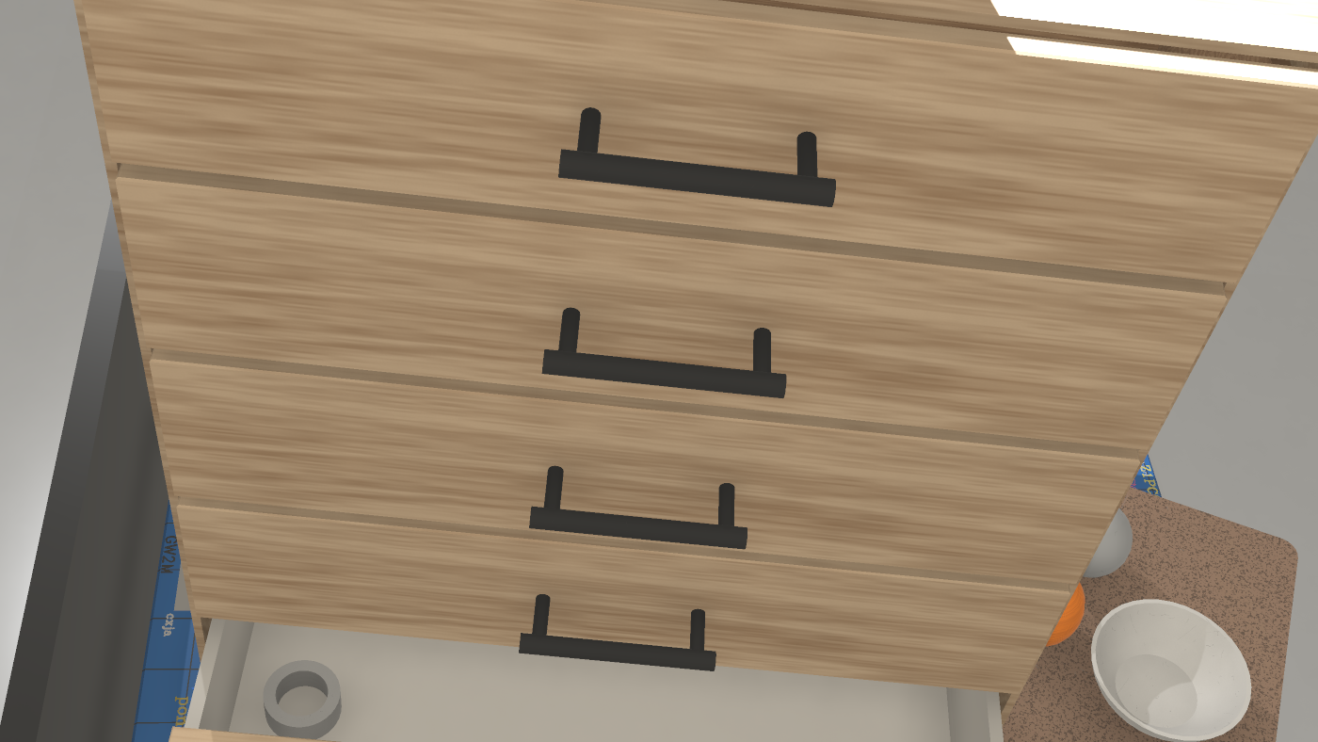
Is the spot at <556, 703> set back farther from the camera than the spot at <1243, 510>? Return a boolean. false
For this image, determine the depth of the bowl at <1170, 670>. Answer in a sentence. The camera's distance to the bowl at <1170, 670> comes out to 1.147 m.
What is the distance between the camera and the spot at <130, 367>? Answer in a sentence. The spot at <130, 367> appears at a camera distance of 1.127 m.
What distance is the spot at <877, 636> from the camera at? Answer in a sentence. The distance from the camera to the spot at <877, 636> is 0.941 m.
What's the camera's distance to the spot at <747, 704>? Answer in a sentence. The distance between the lens and the spot at <747, 704> is 1.090 m.
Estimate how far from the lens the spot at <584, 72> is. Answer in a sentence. Along the camera's viewing axis, the spot at <584, 72> is 0.648 m out.
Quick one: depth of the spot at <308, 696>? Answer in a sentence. The distance from the camera to the spot at <308, 696> is 1.060 m.
